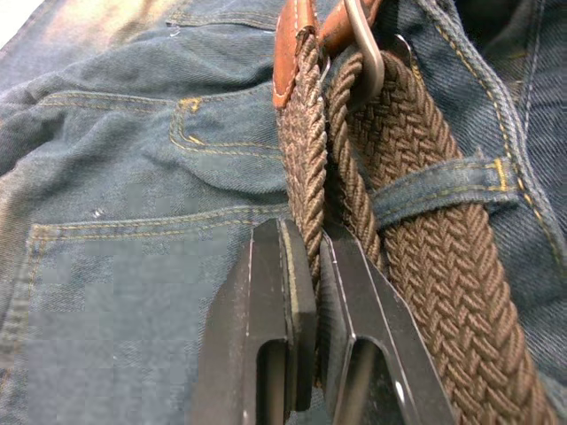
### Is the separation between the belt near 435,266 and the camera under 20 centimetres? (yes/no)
yes

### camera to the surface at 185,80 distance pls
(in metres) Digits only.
0.225

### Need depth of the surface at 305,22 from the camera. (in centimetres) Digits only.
9.4

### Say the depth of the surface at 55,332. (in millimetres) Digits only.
179

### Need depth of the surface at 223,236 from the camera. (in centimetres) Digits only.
16.4

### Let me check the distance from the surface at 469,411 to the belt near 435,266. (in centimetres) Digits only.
3.2

